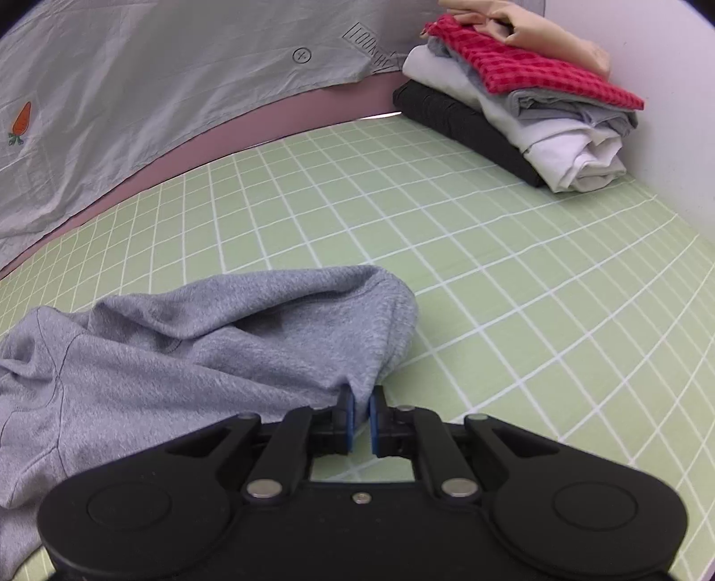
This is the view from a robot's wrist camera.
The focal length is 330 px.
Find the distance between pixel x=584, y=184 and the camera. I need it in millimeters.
327 mm

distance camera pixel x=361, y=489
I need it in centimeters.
5.7 cm

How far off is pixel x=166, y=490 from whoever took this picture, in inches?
1.9 in

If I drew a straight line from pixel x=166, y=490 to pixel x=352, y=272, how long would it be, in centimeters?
15.1 cm

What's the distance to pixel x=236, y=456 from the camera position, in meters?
0.069 m

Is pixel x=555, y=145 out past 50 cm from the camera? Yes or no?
no

